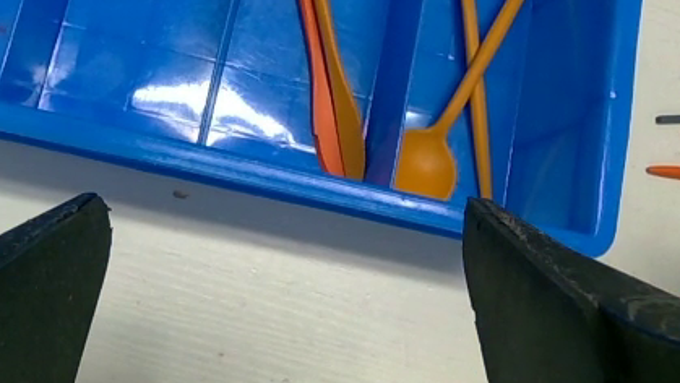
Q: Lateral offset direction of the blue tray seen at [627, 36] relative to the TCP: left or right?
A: Right
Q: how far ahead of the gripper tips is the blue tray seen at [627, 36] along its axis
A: 13.1 cm
